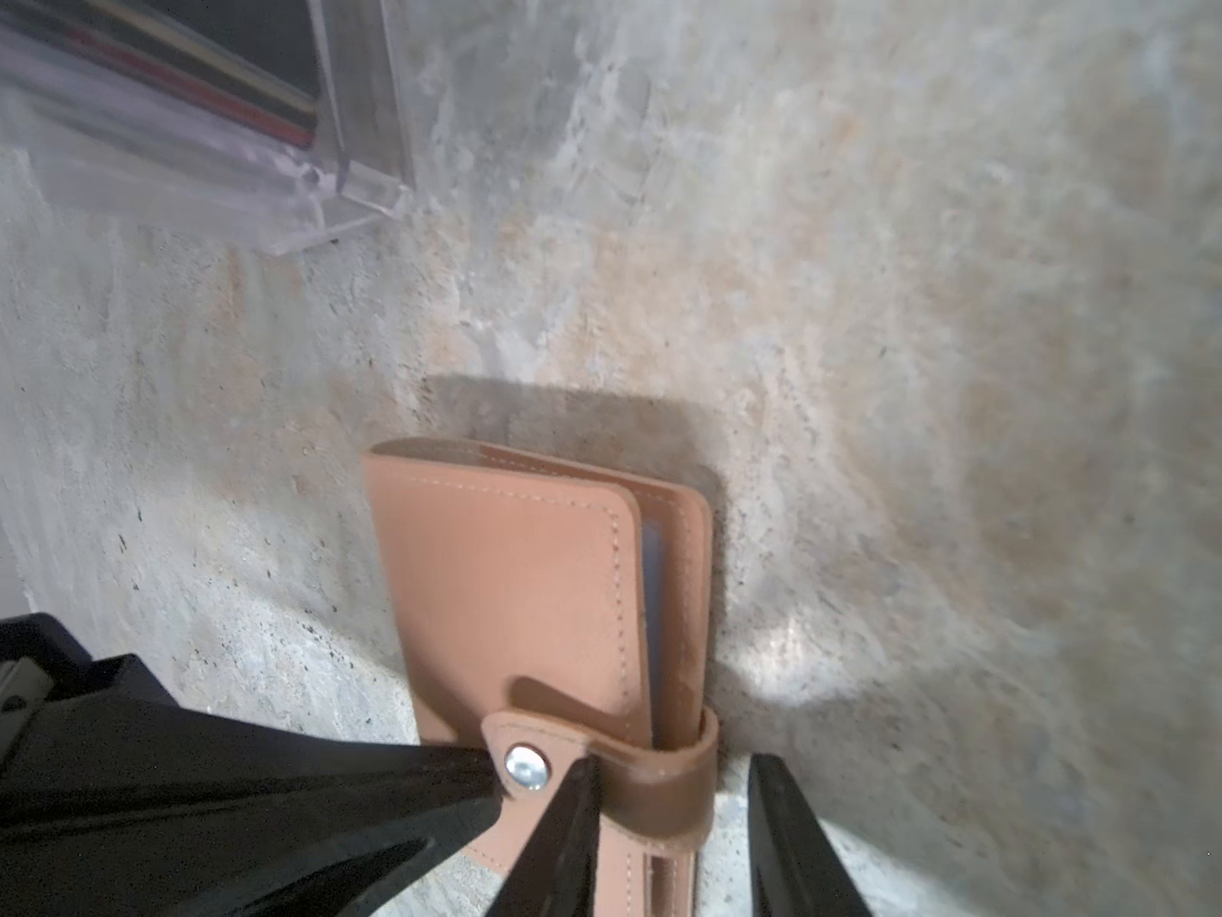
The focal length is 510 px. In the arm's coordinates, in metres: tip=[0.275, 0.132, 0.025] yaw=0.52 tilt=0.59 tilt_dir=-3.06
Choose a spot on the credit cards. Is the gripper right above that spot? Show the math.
Credit cards: at (204, 79)
Where the gripper would land: (669, 788)
Error right in the image: about -0.058 m
Error up in the image: about 0.108 m
Image right, in the arm's axes = (cos(yaw), sin(yaw)) = (cos(0.52), sin(0.52)) = (0.868, 0.497)
Image up, in the arm's axes = (-sin(yaw), cos(yaw)) = (-0.497, 0.868)
Move = error right * image right + error up * image up = -0.058 * (0.868, 0.497) + 0.108 * (-0.497, 0.868) = (-0.104, 0.065) m
Target = tip + move = (0.275, 0.132) + (-0.104, 0.065) = (0.171, 0.197) m
Length of the move = sqrt((-0.104)^2 + 0.065^2) = 0.123 m
Lined up (within 0.02 m)? 0.123 >= 0.02, so no
